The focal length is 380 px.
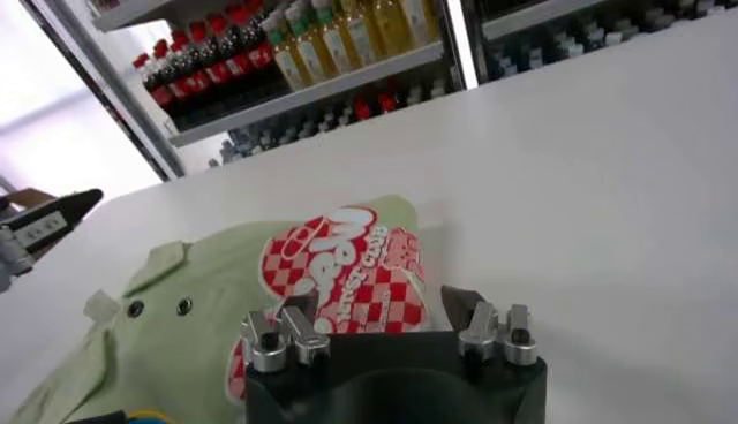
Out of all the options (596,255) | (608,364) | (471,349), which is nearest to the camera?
(471,349)

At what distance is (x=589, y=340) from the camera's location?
0.199 m

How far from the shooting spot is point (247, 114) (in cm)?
111.0

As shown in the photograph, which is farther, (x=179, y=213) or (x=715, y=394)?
(x=179, y=213)

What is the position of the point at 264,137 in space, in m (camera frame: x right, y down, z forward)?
(-0.360, -0.260, 1.263)

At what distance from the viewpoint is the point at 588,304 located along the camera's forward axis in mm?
213

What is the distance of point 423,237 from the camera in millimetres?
305

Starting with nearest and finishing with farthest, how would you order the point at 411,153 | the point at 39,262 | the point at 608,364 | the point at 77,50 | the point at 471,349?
the point at 471,349, the point at 608,364, the point at 411,153, the point at 39,262, the point at 77,50

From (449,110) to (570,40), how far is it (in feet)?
2.393

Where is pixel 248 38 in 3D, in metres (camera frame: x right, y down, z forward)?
(-0.332, -0.472, 1.010)

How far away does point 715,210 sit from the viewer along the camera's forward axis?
0.228 metres

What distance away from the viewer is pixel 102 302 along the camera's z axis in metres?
0.362

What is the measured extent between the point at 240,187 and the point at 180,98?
808 mm

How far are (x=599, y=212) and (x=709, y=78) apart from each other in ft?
0.610

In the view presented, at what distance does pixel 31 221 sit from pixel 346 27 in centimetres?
90.1

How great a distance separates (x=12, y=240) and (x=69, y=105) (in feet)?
7.835

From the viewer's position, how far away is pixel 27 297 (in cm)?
50.0

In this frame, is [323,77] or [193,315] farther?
[323,77]

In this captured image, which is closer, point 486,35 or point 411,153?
point 411,153

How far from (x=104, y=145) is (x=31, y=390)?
2.266 meters

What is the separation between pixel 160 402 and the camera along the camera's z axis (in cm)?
25.3

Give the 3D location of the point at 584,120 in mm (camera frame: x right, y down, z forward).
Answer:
(191, -87, 344)

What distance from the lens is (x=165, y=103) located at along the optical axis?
1155mm
